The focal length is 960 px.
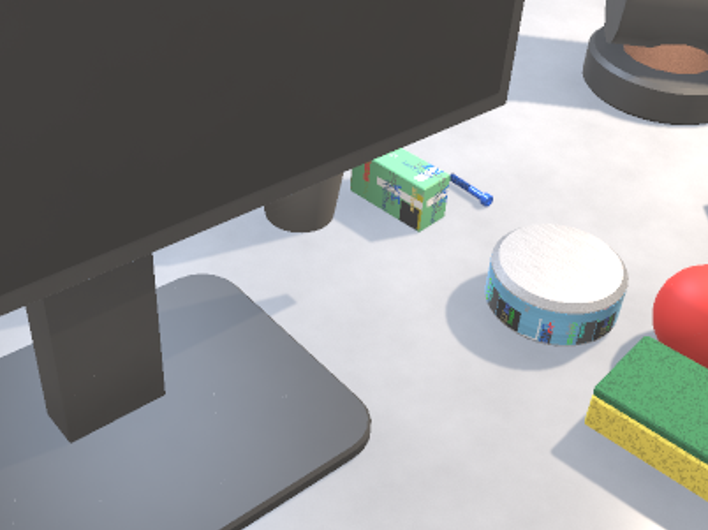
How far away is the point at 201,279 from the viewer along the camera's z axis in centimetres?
59.7

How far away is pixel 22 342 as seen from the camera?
561 mm

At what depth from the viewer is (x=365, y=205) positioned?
684 millimetres

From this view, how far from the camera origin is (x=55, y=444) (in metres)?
0.49

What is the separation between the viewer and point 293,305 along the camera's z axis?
1.962ft

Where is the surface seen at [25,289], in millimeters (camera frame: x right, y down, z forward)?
(-138, 10, 410)

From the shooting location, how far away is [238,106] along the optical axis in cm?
43.3

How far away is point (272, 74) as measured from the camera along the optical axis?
1.430 feet

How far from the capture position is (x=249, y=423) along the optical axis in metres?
0.51

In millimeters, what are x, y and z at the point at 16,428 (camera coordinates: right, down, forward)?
(-172, 83, 499)

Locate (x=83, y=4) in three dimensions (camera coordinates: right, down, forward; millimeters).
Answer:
(-99, -96, 356)

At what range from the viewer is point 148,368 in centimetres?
50.3
